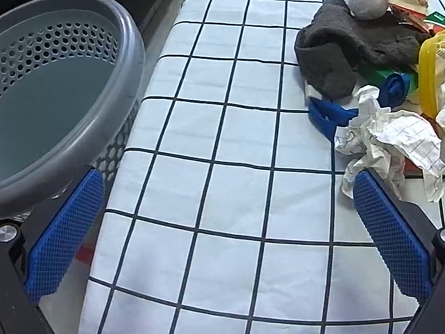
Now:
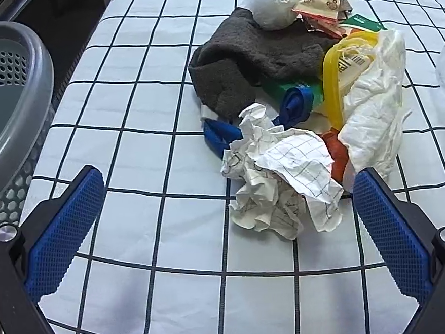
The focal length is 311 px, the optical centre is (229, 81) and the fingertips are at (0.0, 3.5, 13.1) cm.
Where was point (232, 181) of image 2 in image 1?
[338, 157]
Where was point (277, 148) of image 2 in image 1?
[392, 126]
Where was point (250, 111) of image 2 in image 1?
[366, 91]
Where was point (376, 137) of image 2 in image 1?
out of view
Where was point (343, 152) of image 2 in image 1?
[442, 133]
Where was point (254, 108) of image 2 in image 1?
[369, 89]
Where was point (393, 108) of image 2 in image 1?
out of view
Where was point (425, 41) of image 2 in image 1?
out of view
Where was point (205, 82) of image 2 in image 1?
[312, 63]
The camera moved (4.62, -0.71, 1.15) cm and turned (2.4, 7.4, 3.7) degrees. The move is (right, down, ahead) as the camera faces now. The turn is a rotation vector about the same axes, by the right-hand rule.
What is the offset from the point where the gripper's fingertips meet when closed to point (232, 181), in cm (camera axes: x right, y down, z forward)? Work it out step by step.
In image 1: (338, 157)
Lens distortion: too large to triangulate
Depth by eye ≈ 18.3 cm
Right of the camera ≈ 0.2 cm
Down from the camera ≈ 6.1 cm
From the fingertips = (right, down, depth) - fingertips = (0.2, 6.1, 18.3) - (0.0, 3.5, 13.1) = (0.2, 2.6, 5.2) cm
Between the fingers? no
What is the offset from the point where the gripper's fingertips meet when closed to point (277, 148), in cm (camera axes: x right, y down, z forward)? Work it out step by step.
In image 1: (392, 126)
Lens distortion: too large to triangulate
Depth by eye ≈ 14.4 cm
Right of the camera = (x - centre x) * depth / focal length = (277 - 229) * 14.4 / 311 = 2.2 cm
Down from the camera = (y - centre y) * depth / focal length = (148 - 81) * 14.4 / 311 = 3.1 cm
From the fingertips = (right, down, depth) - fingertips = (2.2, 3.1, 14.4) - (0.0, 3.5, 13.1) = (2.2, -0.4, 1.3) cm
Between the fingers? maybe
